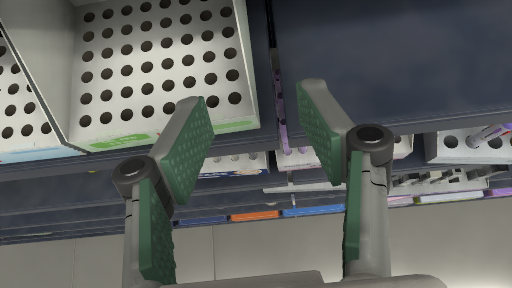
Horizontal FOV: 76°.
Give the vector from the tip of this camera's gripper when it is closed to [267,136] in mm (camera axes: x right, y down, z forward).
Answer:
(9, 6, 73)

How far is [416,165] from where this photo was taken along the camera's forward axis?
1.332 ft

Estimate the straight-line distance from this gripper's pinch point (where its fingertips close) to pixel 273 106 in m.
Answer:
0.080

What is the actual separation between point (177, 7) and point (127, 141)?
101 mm

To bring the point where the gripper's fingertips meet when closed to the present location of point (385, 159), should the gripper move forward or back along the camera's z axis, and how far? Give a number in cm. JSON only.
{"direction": "back", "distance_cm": 4.8}

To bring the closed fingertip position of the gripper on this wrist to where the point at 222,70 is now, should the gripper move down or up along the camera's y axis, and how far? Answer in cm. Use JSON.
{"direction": "up", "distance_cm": 3.7}

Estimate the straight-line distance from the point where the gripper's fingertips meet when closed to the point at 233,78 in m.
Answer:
0.080

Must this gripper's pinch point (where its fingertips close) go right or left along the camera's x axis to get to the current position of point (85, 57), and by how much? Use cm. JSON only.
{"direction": "left", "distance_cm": 12.1}

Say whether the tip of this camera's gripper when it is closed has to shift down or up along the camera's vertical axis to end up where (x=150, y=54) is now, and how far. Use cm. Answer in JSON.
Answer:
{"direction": "up", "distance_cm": 5.0}

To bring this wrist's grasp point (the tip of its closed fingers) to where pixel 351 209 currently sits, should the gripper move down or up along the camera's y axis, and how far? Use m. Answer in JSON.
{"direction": "down", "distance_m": 0.029}

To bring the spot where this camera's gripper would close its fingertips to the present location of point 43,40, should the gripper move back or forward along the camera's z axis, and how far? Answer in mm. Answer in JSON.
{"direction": "forward", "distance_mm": 50}

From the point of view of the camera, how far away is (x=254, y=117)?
21.1 cm

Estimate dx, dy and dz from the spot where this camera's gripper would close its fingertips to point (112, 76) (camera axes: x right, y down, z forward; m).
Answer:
(-0.097, -0.035, 0.069)

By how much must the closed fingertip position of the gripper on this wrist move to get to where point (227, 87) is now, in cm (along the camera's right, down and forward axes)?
(-1.7, -2.5, 5.6)

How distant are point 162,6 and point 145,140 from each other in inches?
3.94

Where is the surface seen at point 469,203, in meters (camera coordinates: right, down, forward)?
(0.816, 0.227, 1.265)

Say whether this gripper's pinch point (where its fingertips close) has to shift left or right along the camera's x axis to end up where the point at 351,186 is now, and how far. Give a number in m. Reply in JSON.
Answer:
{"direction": "right", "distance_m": 0.029}

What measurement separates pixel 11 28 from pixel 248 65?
0.437 ft

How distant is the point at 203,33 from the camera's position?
229 mm

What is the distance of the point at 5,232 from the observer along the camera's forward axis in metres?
0.879
